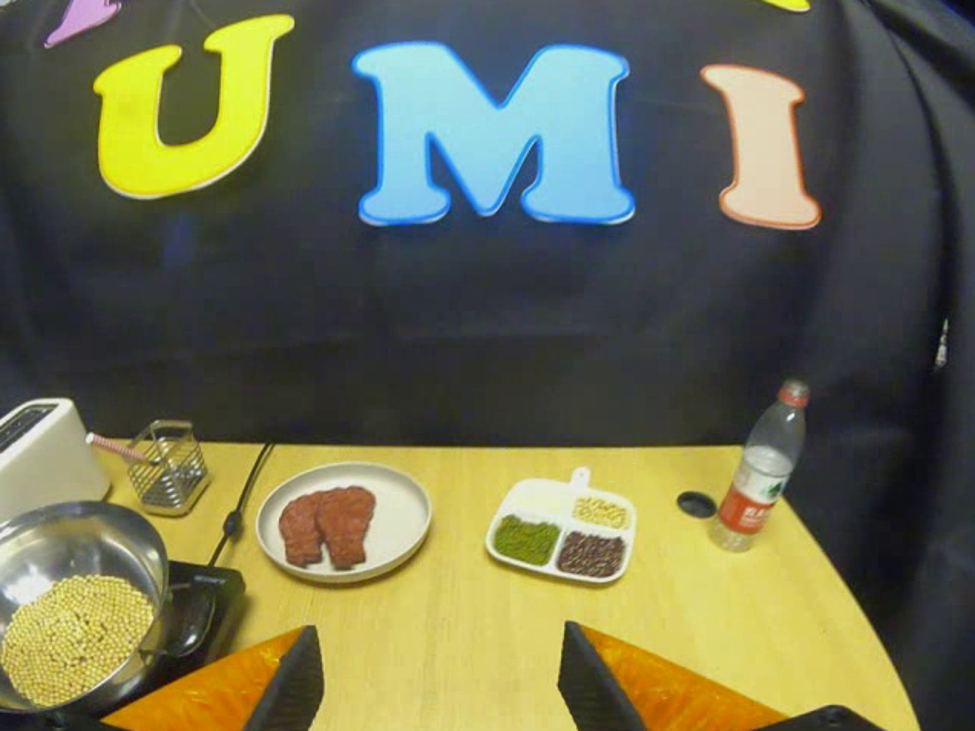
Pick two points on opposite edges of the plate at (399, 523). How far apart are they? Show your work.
Real span ≈ 20.9 cm
Edge pixels: (257, 530), (429, 515)
Span in the image = sqrt((429 - 257)^2 + (530 - 515)^2) = 173 px
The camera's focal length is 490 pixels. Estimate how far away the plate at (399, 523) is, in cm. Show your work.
Distance = focal length * real span / span in the image = 490 * 20.9 / 173 = 59.2 cm
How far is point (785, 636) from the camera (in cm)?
37.1
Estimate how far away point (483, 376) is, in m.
0.696
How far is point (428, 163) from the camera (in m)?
0.539
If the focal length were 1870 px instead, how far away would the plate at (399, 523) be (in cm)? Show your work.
Distance = focal length * real span / span in the image = 1870 * 20.9 / 173 = 225.9 cm
